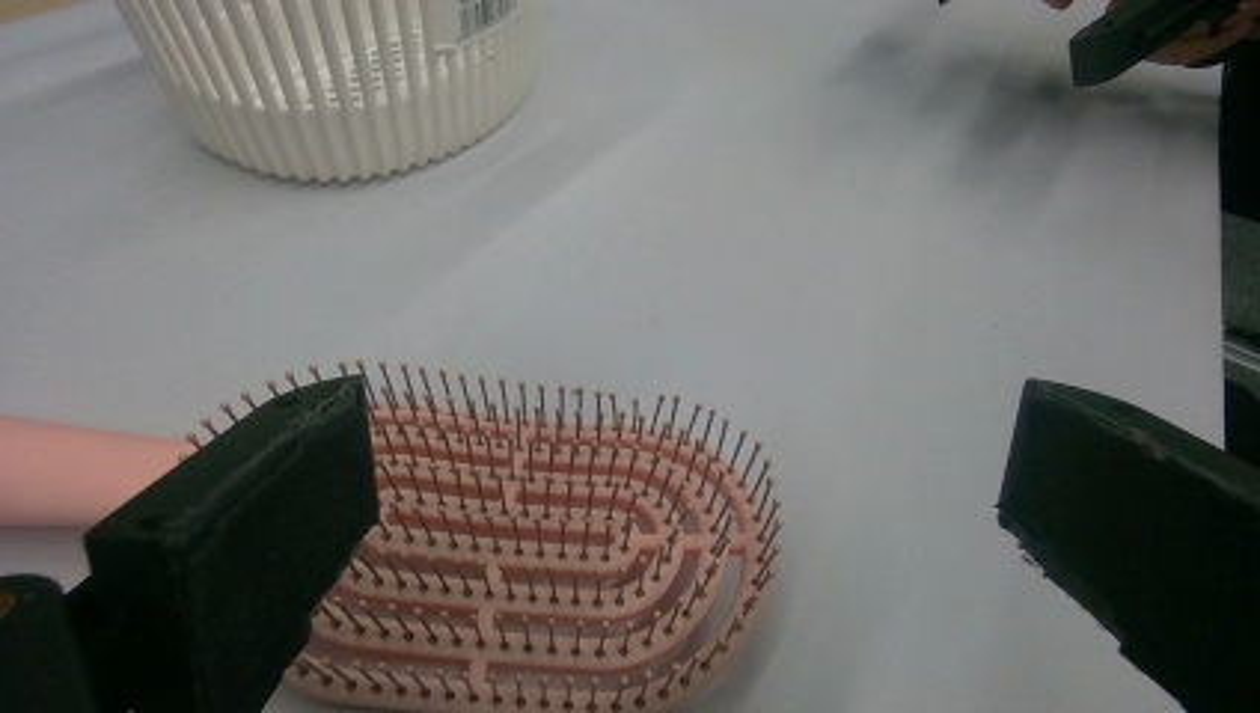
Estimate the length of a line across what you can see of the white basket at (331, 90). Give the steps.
Physical size ≈ 12.8 cm
Edges: (167, 90), (527, 90)
Apparent size = 527 - 167 = 360 px
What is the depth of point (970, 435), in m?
0.198
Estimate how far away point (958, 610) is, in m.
0.162
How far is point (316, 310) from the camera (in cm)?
20.1
